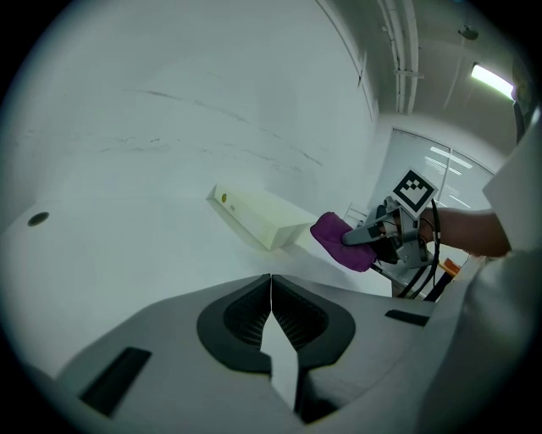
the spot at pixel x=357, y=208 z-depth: 210.3 cm
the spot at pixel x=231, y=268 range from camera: 20.4 cm
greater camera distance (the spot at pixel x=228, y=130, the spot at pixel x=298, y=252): the spot at pixel x=228, y=130
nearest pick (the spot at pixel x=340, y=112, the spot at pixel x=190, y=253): the spot at pixel x=190, y=253
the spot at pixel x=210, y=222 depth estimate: 31.9 cm
